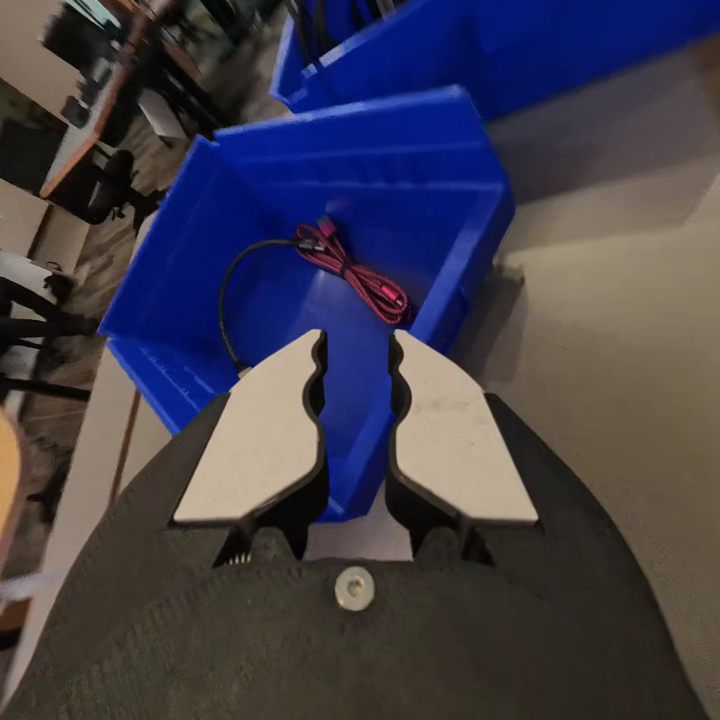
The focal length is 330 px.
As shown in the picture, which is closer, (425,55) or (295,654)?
(295,654)

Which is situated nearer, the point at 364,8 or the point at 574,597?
the point at 574,597

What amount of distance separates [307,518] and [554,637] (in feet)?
0.158

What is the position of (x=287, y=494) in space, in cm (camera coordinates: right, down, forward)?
(-1.5, 2.7, 6.6)

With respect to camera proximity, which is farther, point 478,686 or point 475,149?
point 475,149

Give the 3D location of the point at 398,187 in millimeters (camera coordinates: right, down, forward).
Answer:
(26, -116, 220)

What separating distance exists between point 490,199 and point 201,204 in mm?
274

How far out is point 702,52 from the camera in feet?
0.629

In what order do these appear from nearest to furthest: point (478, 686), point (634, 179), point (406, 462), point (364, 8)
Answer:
1. point (478, 686)
2. point (406, 462)
3. point (634, 179)
4. point (364, 8)

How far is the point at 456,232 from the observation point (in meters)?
0.227

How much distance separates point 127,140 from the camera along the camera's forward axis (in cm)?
445.7

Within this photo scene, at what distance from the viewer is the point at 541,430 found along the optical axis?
18.0 centimetres

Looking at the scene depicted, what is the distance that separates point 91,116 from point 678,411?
263.1 cm

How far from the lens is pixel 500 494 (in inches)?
2.61

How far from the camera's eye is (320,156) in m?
0.235

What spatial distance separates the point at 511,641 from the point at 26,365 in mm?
4838

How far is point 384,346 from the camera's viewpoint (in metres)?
0.252

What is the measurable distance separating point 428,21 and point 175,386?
28.8 centimetres

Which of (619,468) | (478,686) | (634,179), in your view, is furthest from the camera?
(634,179)

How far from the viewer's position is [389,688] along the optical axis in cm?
4.0

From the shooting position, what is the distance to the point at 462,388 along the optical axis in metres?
0.095

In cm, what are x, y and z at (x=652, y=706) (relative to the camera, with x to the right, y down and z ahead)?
(3.6, 4.3, 4.1)

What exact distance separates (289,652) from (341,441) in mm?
206
